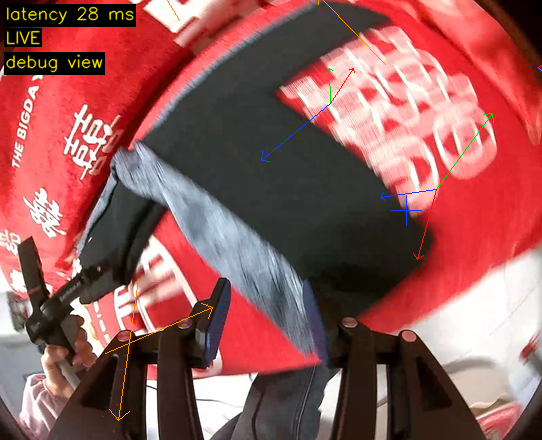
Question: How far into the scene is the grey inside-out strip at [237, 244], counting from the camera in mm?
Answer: 199 mm

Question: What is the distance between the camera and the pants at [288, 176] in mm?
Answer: 181 mm

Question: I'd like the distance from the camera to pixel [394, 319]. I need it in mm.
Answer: 154 mm

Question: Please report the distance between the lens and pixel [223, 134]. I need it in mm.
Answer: 202 mm

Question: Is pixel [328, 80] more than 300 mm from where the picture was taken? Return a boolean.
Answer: False

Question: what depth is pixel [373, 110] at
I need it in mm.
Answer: 159 mm

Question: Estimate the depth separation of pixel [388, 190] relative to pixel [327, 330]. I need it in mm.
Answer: 85 mm

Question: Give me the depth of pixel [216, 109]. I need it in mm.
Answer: 206 mm

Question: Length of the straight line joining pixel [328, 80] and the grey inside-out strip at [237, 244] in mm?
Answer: 191 mm

